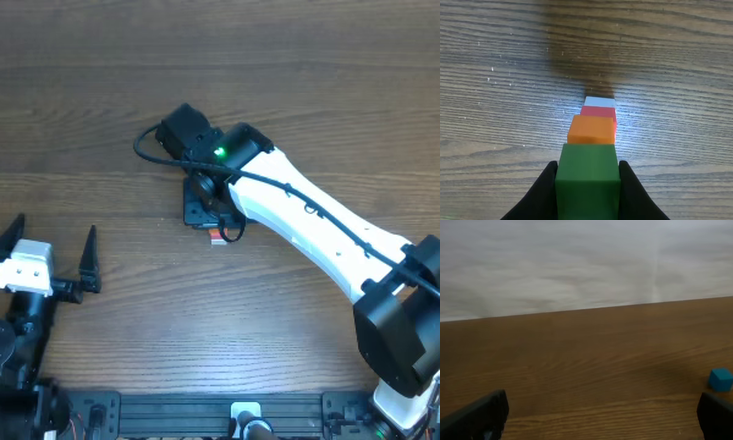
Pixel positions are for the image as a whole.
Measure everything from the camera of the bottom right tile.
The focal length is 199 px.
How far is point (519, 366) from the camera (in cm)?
39.7
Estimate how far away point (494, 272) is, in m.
0.55
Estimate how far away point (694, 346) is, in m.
0.43
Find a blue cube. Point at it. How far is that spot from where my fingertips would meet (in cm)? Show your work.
Where the fingertips would meet: pixel (600, 403), depth ≈ 9.6 cm
Blue cube: pixel (721, 379), depth ≈ 31.2 cm
Forward = object depth − fingertip depth = 31.2 − 9.6 = 21.6 cm
Right of the fingertips ≈ 19.1 cm
Down from the fingertips ≈ 4.3 cm
Straight-line distance = √(forward² + right² + down²) = √(21.6² + 19.1² + 4.3²) = 29.2 cm
